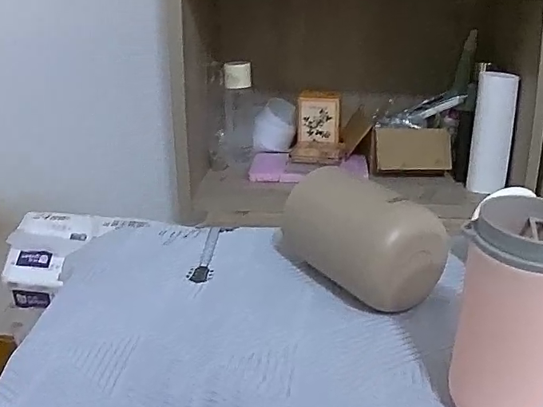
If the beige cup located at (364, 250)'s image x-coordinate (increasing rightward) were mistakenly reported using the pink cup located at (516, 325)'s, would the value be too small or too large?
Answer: Too large.
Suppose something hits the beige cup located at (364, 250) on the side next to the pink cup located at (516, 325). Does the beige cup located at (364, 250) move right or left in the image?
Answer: Left.
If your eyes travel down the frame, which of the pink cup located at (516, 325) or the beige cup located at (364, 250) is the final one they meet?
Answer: The pink cup.
